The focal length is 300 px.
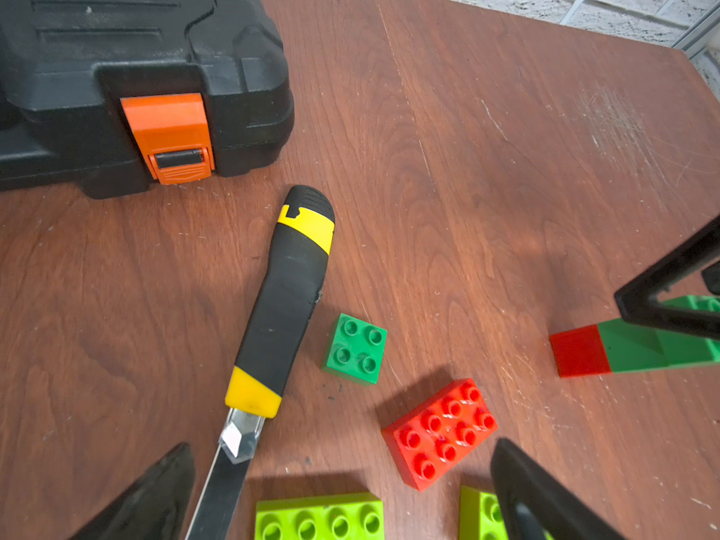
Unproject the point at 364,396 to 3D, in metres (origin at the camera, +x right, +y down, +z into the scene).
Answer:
(0.002, 0.075, 0.189)

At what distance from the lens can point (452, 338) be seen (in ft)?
0.732

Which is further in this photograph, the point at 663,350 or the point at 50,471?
the point at 663,350

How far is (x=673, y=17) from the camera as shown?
1.755 ft

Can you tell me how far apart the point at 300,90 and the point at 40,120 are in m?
0.185

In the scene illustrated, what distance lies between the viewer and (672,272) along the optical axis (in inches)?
6.08

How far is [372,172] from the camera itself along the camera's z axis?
256mm

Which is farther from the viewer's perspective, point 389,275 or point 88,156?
point 389,275

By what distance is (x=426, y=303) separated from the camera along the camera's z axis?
227mm

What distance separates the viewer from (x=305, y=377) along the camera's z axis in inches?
7.18

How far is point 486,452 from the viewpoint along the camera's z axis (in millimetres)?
201

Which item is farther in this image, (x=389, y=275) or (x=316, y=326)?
(x=389, y=275)

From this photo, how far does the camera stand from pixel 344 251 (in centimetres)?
22.1

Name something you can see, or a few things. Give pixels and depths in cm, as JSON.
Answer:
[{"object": "red brick", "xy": [438, 432], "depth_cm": 17.3}, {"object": "yellow-black utility knife", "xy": [290, 299], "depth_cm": 17.9}, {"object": "lime brick", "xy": [320, 517], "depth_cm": 14.3}, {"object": "small green square", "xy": [355, 348], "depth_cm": 17.8}]

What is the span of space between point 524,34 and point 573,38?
97 millimetres

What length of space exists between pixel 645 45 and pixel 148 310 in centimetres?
76.1

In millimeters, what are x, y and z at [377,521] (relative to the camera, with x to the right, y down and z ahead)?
(8, 118, 149)

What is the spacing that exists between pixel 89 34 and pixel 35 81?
0.030 m
